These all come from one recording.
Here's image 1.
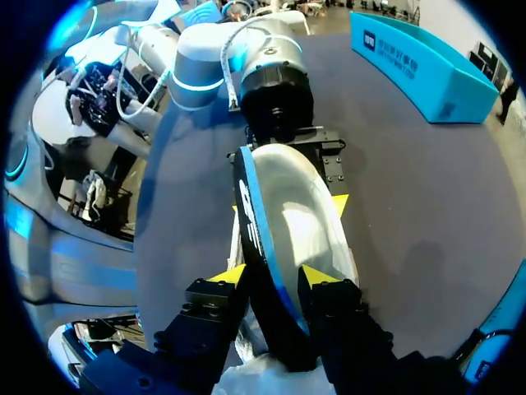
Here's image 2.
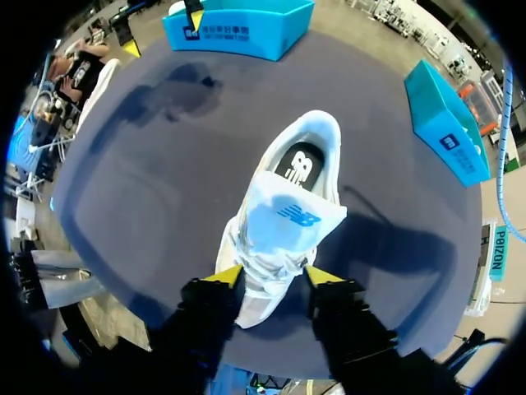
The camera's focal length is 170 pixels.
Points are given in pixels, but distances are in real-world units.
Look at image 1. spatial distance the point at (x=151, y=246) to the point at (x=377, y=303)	36.9 cm
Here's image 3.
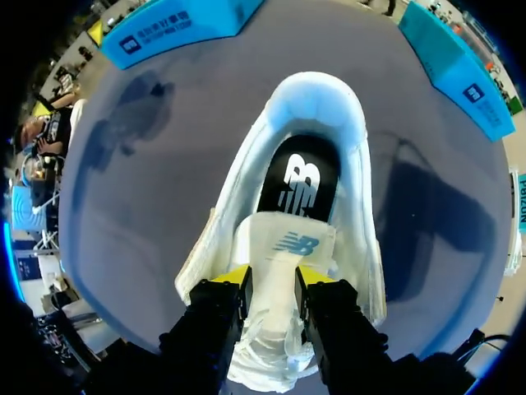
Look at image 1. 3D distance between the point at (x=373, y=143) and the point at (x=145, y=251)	44.4 cm
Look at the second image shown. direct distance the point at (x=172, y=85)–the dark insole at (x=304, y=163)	37.0 cm
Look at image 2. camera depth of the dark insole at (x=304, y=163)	22.6 cm
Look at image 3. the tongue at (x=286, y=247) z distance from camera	10.8 cm
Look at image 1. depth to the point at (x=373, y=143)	22.1 cm
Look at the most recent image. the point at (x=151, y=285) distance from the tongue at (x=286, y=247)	21.4 cm
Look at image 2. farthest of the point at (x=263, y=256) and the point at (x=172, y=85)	the point at (x=172, y=85)
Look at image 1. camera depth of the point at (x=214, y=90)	25.5 cm
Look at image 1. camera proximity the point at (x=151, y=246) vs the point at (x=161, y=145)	the point at (x=151, y=246)
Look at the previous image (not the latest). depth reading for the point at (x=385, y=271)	26.0 cm
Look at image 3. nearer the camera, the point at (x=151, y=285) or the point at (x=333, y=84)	the point at (x=333, y=84)
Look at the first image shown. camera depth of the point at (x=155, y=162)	33.9 cm
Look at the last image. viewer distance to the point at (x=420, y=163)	17.1 cm
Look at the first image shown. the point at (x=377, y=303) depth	15.2 cm
